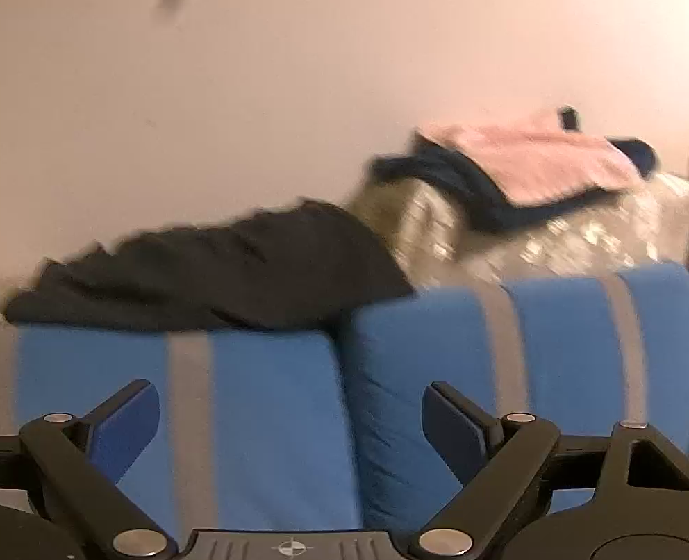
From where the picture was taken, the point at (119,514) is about 6 cm away.
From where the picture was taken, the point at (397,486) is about 55 cm away.
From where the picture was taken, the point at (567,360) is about 61 cm away.
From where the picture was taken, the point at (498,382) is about 58 cm away.
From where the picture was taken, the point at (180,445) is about 48 cm away.
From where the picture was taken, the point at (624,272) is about 68 cm away.
